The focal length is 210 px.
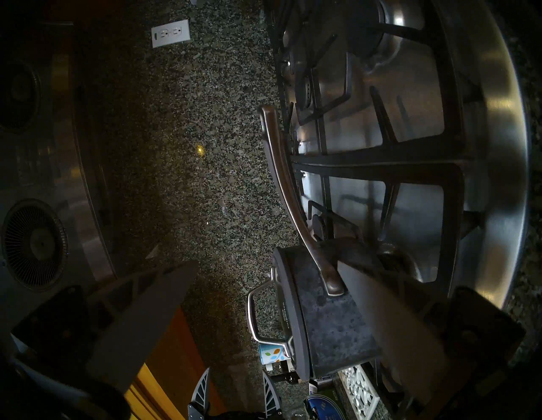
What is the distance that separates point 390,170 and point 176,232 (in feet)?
2.00

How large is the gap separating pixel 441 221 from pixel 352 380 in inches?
16.06

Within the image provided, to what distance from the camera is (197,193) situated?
607 millimetres

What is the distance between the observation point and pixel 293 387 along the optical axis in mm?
833

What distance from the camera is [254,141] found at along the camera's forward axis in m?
0.59

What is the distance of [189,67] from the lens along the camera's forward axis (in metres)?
0.53

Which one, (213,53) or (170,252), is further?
(170,252)

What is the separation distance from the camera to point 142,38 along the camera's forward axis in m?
0.49

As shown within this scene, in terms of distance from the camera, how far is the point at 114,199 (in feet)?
1.90

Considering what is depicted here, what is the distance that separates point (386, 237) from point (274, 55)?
516 mm

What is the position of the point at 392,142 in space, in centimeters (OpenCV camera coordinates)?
(10.4, -5.5, 16.0)

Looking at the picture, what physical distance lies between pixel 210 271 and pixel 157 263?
175 millimetres

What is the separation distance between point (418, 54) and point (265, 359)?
0.76 metres

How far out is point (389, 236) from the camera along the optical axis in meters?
0.19

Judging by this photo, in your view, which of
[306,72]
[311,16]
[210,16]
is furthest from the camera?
[210,16]

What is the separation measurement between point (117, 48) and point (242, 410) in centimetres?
154.8

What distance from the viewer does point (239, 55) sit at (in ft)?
1.76

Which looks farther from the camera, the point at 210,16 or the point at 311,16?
the point at 210,16

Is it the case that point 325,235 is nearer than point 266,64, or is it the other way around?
point 325,235

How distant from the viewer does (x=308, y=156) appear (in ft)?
1.29

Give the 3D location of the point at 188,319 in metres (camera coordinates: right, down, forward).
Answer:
(-0.283, 0.399, 0.695)

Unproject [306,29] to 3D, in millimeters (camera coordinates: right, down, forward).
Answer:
(60, -280, 282)

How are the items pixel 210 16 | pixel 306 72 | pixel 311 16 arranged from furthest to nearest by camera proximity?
pixel 210 16, pixel 306 72, pixel 311 16
